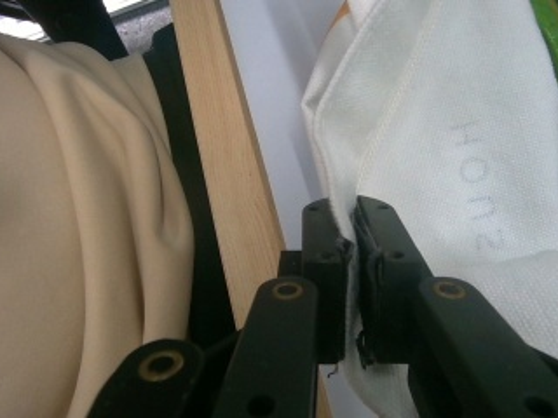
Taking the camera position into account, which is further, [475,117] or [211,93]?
[211,93]

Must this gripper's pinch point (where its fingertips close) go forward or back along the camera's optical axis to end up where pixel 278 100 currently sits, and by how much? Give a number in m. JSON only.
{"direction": "forward", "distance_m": 0.073}

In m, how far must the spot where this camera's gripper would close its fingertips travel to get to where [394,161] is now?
0.029

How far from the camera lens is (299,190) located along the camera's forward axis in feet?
0.551

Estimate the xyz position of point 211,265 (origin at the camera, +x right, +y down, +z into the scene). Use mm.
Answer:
(-42, 36, 246)

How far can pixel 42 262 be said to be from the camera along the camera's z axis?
0.209 metres

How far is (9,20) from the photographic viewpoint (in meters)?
1.223

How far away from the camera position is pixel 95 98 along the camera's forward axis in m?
0.264

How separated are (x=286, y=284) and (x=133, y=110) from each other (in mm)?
250

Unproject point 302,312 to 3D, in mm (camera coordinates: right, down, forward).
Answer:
(4, 18, 64)

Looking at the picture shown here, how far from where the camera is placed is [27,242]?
20.8 cm

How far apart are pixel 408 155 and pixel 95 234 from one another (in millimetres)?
186

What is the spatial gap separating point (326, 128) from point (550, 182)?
68 mm

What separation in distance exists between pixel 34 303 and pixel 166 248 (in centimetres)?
7.0

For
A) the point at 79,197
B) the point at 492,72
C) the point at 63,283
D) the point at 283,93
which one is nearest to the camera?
the point at 492,72

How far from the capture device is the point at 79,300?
212 mm

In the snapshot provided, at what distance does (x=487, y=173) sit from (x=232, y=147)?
12.6 centimetres

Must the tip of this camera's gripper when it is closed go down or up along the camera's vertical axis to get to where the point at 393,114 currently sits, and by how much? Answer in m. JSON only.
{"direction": "up", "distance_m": 0.036}

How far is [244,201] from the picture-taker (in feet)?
0.614

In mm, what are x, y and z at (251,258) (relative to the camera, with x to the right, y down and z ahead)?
(-12, 23, 176)

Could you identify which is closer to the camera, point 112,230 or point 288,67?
point 288,67

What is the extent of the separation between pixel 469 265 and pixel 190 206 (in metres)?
0.192

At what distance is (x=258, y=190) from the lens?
7.36 inches

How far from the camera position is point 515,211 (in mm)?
107

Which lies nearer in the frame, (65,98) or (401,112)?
(401,112)

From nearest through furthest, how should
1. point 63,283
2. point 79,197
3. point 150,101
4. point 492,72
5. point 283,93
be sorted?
point 492,72 < point 283,93 < point 63,283 < point 79,197 < point 150,101

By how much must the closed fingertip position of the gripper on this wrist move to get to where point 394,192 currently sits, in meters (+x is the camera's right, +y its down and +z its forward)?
(0.018, -0.012, 0.007)
